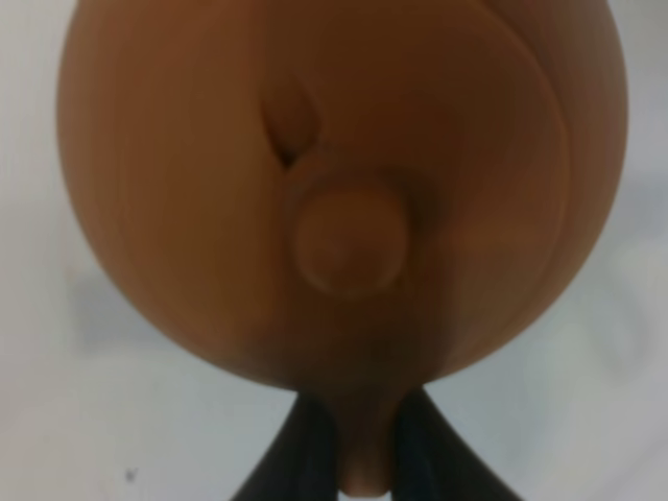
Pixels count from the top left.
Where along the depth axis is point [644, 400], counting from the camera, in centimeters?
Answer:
Around 24.5 centimeters
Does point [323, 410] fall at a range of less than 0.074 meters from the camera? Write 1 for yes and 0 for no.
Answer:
0
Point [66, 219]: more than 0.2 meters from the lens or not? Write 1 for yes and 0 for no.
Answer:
0
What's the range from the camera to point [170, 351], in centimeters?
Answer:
Around 17.0 centimeters
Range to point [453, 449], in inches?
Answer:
Around 3.6 inches
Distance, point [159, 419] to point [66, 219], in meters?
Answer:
Around 0.060 meters
